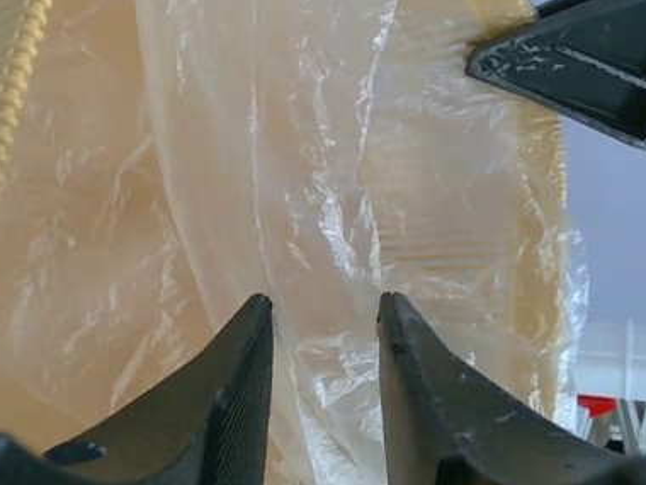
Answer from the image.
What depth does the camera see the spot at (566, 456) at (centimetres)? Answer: Looks like 7 centimetres.
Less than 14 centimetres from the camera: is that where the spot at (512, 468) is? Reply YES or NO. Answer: YES
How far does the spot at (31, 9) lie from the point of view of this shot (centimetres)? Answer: It's about 12 centimetres away.
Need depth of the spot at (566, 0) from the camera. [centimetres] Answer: The depth is 30 centimetres.
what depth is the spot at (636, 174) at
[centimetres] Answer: Approximately 82 centimetres.
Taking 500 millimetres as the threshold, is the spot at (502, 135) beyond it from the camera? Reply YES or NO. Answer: NO
